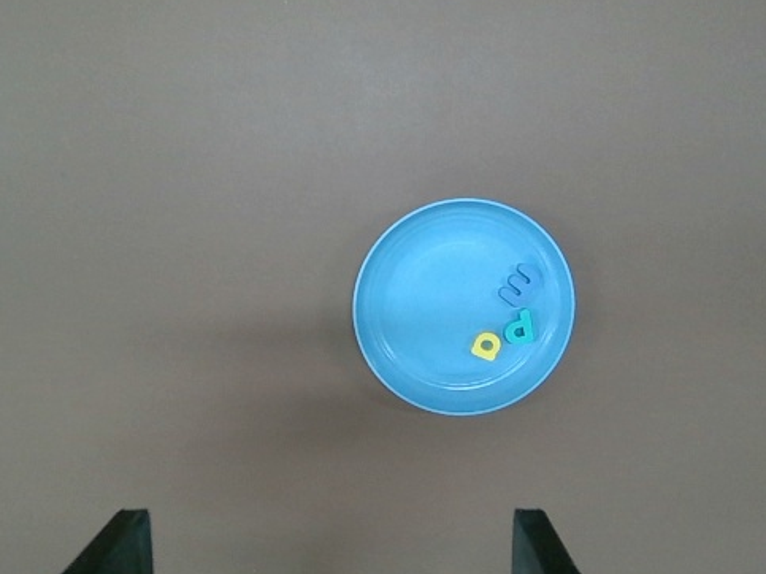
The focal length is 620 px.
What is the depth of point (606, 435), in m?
0.591
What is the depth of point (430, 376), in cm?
57.4
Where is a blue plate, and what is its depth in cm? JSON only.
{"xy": [465, 271], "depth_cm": 55.9}
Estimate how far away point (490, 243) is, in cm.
55.4
